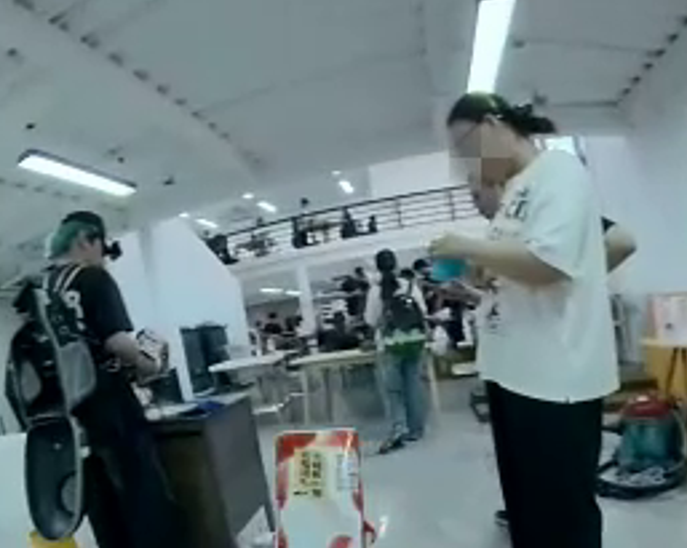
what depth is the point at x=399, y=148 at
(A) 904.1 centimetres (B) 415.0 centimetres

(B) 415.0 centimetres

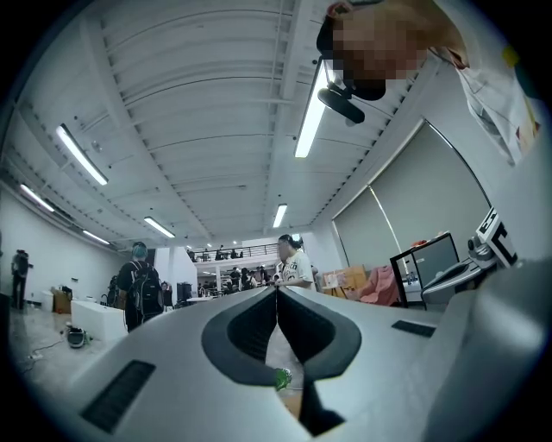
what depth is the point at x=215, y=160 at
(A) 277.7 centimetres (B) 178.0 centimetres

(B) 178.0 centimetres

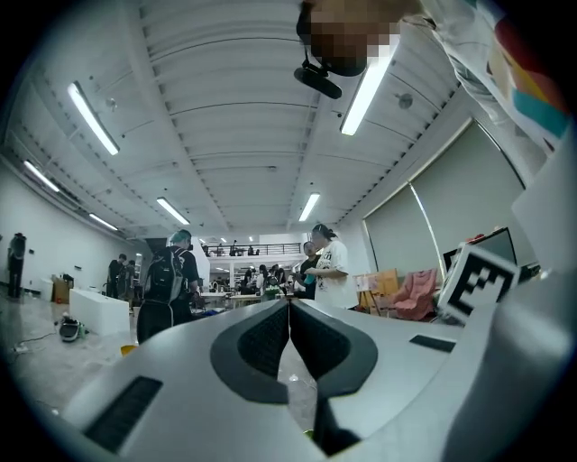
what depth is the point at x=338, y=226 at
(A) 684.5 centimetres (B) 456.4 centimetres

(B) 456.4 centimetres

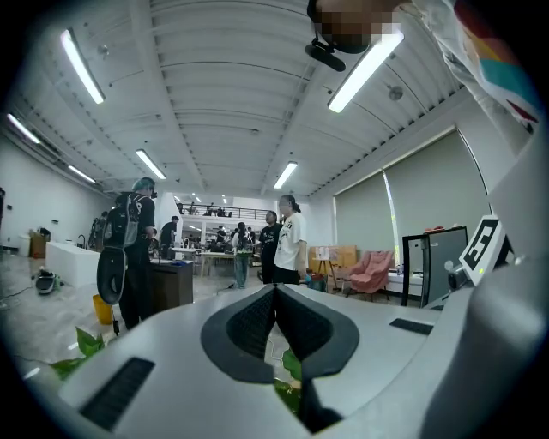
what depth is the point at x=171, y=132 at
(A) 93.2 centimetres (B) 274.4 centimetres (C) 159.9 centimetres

(C) 159.9 centimetres

